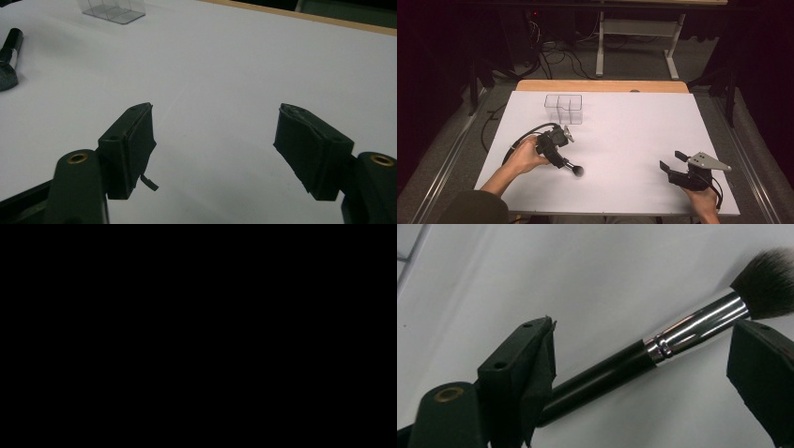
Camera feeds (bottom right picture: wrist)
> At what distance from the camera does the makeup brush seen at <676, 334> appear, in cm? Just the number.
13.4
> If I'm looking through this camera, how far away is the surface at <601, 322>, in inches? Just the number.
6.3
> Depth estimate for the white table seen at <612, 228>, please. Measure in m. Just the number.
0.155
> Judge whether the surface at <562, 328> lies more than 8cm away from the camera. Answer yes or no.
Yes.
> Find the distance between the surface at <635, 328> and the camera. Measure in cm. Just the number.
15.4
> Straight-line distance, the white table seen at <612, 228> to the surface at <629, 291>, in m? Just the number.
0.037
